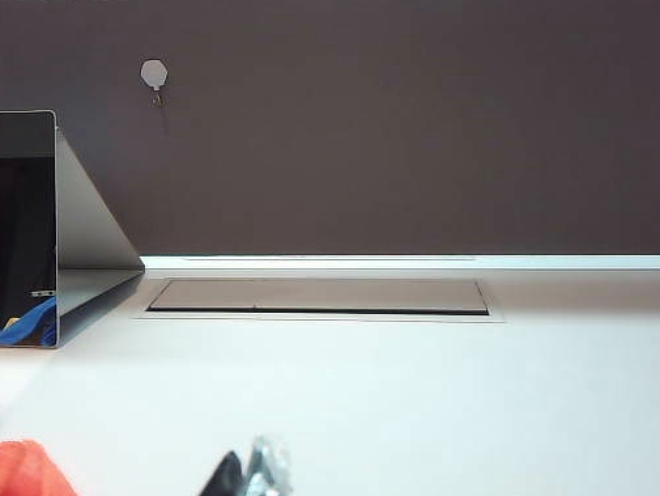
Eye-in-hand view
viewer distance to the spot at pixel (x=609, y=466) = 402 mm
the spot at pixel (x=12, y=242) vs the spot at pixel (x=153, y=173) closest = The spot at pixel (x=12, y=242)
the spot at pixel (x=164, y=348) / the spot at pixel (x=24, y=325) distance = 145 mm
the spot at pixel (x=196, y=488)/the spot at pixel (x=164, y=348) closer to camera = The spot at pixel (x=196, y=488)
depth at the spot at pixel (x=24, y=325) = 581 mm
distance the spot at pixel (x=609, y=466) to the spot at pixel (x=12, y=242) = 553 mm
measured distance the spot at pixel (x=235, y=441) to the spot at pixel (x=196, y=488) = 52 mm
